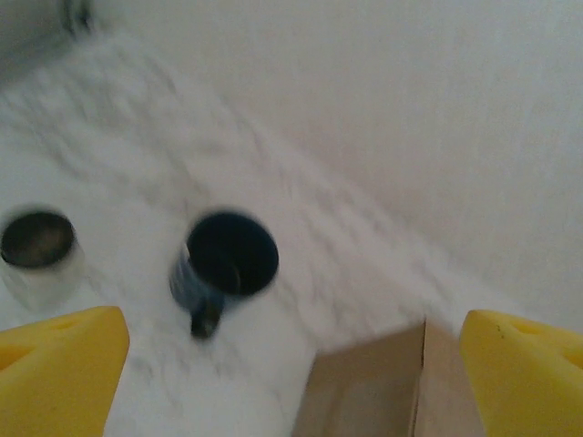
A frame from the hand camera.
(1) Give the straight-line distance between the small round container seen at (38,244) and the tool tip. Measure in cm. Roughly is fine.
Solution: Estimated at 22 centimeters.
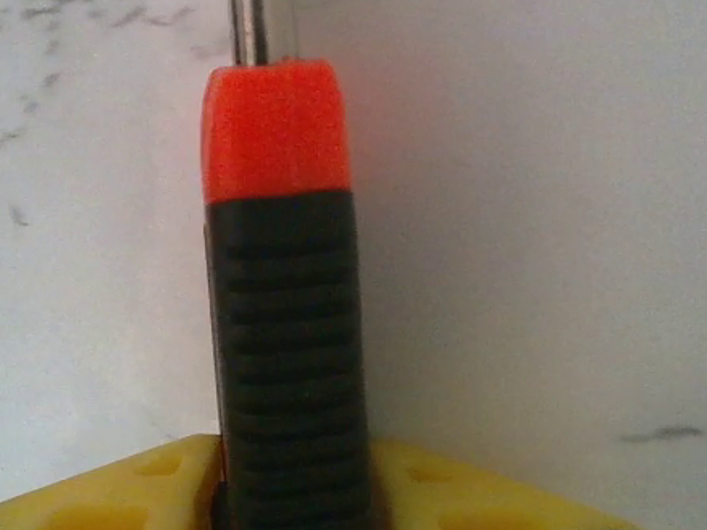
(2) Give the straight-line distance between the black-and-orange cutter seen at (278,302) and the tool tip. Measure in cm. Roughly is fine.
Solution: Estimated at 4 centimeters.
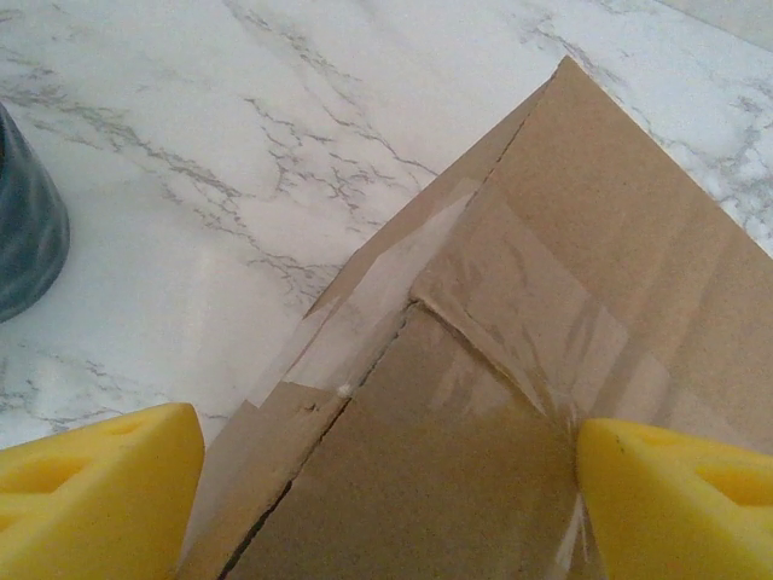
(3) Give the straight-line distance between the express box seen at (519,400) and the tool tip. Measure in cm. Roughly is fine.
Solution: Estimated at 3 centimeters.
